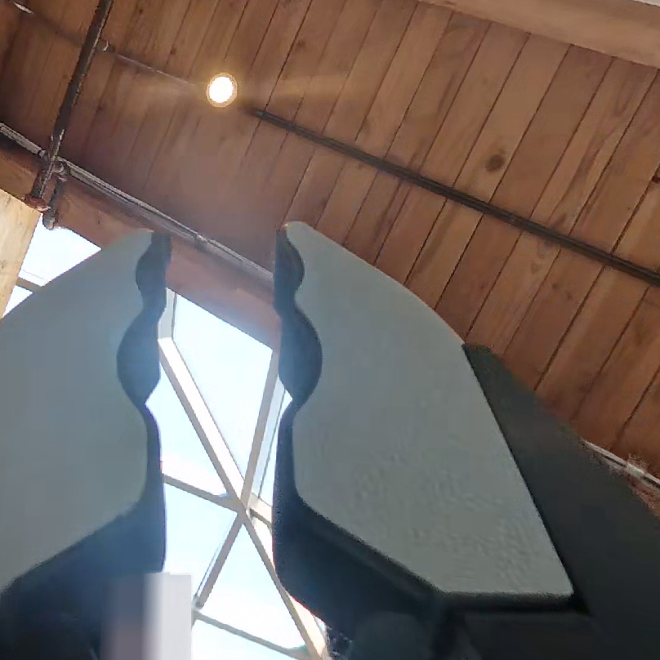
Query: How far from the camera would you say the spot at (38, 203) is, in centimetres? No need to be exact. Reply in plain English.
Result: The depth of the spot at (38, 203) is 230 cm.
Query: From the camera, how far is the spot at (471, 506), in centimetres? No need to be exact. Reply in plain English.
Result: The z-distance from the camera to the spot at (471, 506) is 8 cm.
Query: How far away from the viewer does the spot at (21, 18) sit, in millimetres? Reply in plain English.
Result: The estimated depth of the spot at (21, 18) from the camera is 2816 mm.
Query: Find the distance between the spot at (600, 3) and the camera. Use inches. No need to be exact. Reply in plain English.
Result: The spot at (600, 3) lies at roughly 73 in from the camera.
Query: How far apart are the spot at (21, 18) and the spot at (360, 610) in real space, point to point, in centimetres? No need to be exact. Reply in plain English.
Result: The estimated distance from the spot at (360, 610) to the spot at (21, 18) is 345 cm.
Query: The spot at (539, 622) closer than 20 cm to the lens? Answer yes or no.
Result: yes
